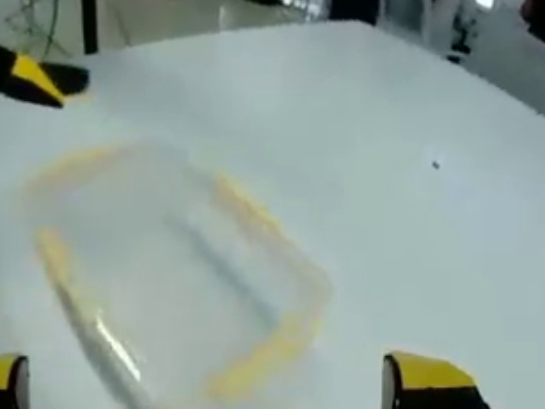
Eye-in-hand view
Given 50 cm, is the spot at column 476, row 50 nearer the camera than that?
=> no
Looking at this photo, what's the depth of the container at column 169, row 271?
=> That's 25.7 cm.
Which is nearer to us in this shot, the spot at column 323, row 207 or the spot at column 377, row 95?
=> That's the spot at column 323, row 207.
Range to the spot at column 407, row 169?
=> It's 42.1 cm away.
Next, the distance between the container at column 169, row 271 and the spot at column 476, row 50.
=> I'd say 125.0 cm.
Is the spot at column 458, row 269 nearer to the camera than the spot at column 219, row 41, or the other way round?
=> The spot at column 458, row 269 is in front.
